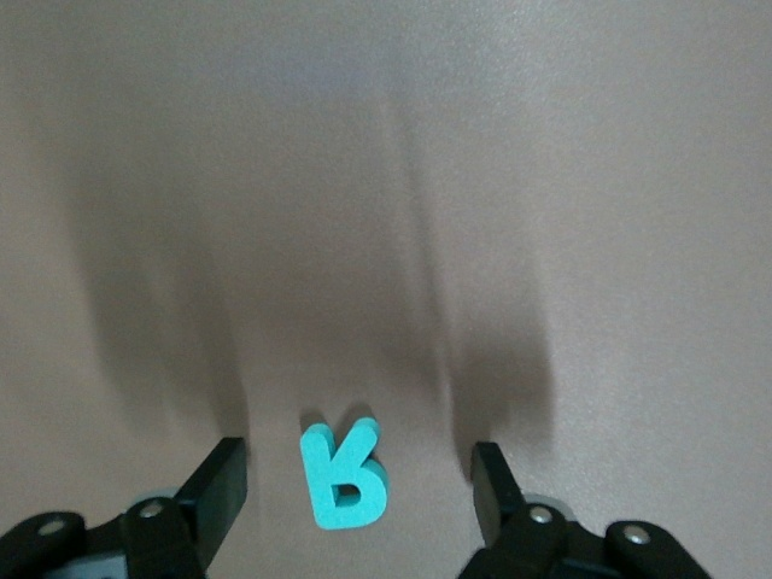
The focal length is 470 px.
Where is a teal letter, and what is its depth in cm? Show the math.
Position in the image: (344, 477)
Edges: (306, 481), (383, 468)
Size in the image = √((383 - 306)² + (481 - 468)²) = 78 px
True size ≈ 2.5 cm
Depth = focal length · true size / size in the image = 470 · 2.5 / 78 = 15.1 cm
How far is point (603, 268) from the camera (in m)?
0.141
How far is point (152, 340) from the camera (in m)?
0.157
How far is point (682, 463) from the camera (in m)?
0.145
